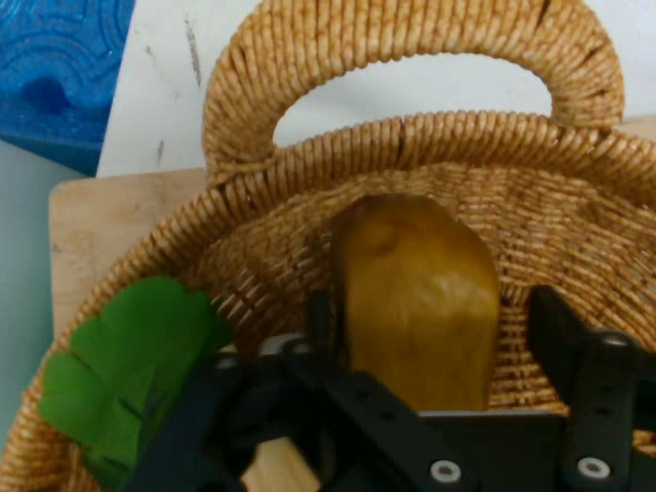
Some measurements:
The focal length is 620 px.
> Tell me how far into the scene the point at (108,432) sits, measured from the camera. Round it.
approx. 17 cm
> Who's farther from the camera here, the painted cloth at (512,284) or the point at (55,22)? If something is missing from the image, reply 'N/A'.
N/A
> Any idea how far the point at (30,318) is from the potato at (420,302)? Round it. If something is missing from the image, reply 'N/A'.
approx. 39 cm
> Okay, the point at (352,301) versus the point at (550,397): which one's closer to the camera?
the point at (352,301)
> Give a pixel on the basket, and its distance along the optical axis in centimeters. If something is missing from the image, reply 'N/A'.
(306,60), 14 cm
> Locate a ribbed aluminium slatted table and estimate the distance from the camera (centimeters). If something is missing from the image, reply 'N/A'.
N/A
